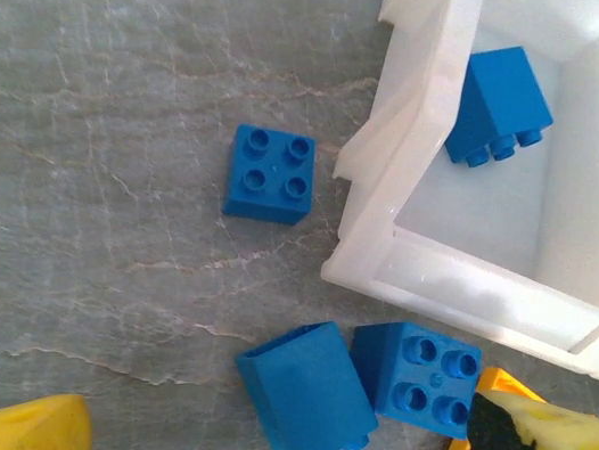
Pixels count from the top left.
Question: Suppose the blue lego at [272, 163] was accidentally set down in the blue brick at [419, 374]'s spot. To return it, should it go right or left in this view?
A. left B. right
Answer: A. left

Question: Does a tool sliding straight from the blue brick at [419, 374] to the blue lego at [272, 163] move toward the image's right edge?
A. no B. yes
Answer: A. no

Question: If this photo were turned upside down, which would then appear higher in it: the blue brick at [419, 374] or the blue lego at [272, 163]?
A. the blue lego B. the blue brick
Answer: B. the blue brick

